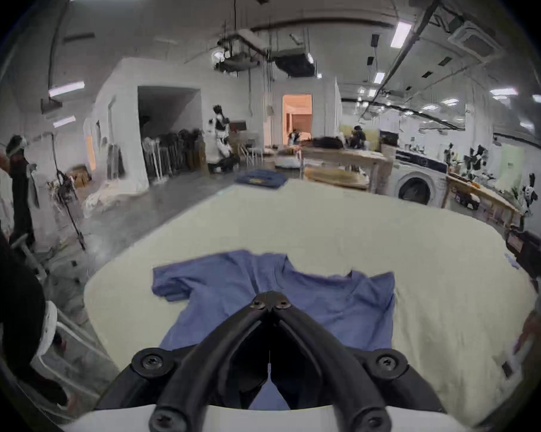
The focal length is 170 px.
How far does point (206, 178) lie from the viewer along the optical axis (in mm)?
3245

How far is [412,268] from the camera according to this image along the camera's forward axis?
0.35 metres

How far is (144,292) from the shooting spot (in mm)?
291

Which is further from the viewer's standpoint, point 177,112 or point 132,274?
point 177,112

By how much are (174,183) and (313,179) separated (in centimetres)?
286.7

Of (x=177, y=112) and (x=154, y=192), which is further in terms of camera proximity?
(x=177, y=112)

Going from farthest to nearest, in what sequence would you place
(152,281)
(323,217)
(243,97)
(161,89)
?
(243,97)
(161,89)
(323,217)
(152,281)

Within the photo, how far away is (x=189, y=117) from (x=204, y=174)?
2.21 metres

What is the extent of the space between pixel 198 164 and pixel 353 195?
4468mm

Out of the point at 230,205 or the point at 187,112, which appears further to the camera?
the point at 187,112

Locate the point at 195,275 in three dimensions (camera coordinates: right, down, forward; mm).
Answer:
(-167, 133, 341)

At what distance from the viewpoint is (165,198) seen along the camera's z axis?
247.7 cm

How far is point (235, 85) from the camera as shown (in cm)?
458.8

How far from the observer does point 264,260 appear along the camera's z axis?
0.39 meters

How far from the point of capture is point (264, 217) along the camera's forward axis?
0.60m

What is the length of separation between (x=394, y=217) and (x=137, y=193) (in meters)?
4.02

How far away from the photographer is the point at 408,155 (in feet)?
3.48

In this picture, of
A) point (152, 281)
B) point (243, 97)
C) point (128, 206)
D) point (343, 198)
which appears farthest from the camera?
point (243, 97)

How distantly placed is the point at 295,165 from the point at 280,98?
3.72 meters

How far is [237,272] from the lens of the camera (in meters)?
0.36

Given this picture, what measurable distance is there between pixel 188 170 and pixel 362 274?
4658mm

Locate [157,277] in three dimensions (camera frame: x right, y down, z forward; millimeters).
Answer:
(-268, 146, 326)

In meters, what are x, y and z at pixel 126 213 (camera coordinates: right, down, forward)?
(-2.296, -0.043, 2.076)
